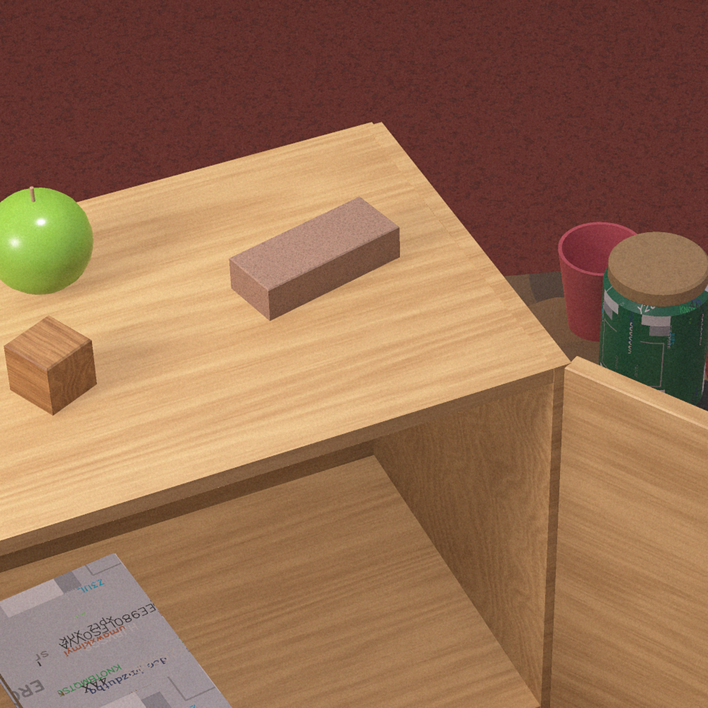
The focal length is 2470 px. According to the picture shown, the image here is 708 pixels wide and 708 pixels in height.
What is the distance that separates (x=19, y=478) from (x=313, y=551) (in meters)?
0.418

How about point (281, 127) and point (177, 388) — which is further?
point (281, 127)

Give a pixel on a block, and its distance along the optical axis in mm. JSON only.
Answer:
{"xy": [50, 364], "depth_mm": 1438}

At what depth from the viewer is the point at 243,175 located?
1.639 metres

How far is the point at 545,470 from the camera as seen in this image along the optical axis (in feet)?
5.065

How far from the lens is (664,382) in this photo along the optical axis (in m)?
1.881

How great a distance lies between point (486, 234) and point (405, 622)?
1.667 m

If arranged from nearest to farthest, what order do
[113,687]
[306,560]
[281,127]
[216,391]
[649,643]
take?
[216,391], [649,643], [113,687], [306,560], [281,127]

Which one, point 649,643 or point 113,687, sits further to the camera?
point 113,687

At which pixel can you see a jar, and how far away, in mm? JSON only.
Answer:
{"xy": [657, 313], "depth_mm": 1839}

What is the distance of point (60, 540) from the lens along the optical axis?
1.792 metres

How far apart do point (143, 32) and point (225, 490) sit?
6.682ft

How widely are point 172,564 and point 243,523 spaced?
0.065 m

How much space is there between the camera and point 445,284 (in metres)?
1.546

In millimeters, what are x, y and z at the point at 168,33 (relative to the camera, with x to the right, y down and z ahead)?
(-284, -489, 3764)

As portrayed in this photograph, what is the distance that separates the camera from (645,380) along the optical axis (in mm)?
1881

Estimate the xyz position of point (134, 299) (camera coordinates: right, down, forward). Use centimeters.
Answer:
(-13.7, -3.4, 154.1)

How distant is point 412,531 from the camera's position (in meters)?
1.810

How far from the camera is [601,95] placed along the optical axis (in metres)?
3.611
